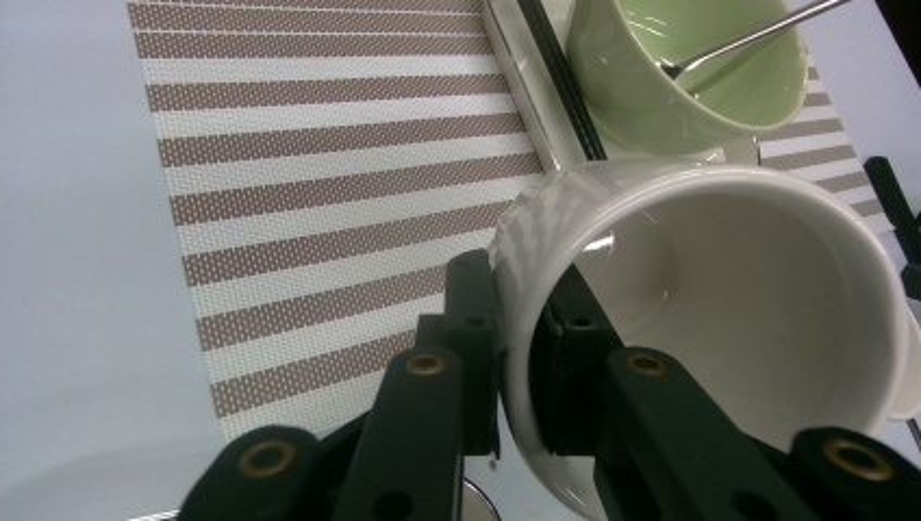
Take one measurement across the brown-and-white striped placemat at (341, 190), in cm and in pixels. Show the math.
Physical size ≈ 15.7 cm
Opposite edges: (177, 225), (532, 150)
Apparent size = sqrt((532 - 177)^2 + (225 - 150)^2) = 363 px
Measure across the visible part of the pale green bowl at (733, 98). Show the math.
Physical size ≈ 11.3 cm
Opposite edges: (576, 77), (806, 77)
Apparent size = 806 - 576 = 230 px
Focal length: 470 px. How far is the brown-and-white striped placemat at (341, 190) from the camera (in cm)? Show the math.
Distance = focal length * physical size / apparent size = 470 * 15.7 / 363 = 20.3 cm
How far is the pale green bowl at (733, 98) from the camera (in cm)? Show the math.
Distance = focal length * physical size / apparent size = 470 * 11.3 / 230 = 23.1 cm
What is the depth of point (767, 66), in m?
0.241
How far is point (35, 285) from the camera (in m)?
0.146
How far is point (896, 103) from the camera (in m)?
0.410
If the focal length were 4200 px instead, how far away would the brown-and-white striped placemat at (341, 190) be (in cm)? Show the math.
Distance = focal length * physical size / apparent size = 4200 * 15.7 / 363 = 181.7 cm
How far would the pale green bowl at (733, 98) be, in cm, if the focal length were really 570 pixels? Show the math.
Distance = focal length * physical size / apparent size = 570 * 11.3 / 230 = 28.0 cm
